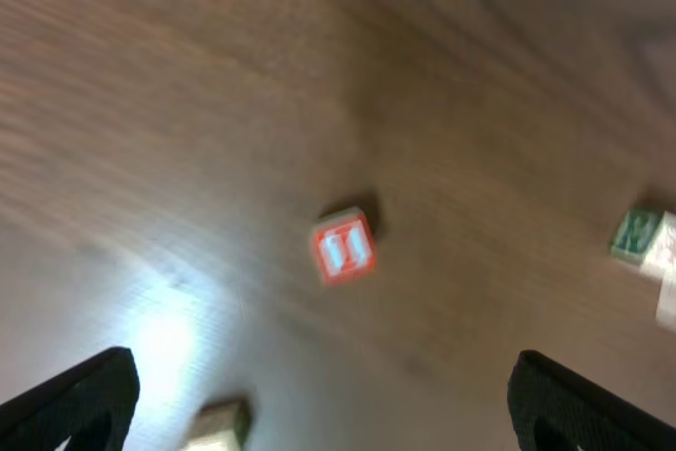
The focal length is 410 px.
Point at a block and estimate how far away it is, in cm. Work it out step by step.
Pixel: (660, 242)
Opposite edges: (644, 273), (673, 216)
Size in the image = √((673 − 644)² + (273 − 216)²) = 64 px
Real size ≈ 3.7 cm
Distance = focal length × real size / size in the image = 410 × 3.7 / 64 = 23.7 cm
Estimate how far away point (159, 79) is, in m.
0.240
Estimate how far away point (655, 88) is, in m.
0.252
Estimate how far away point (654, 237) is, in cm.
23.9
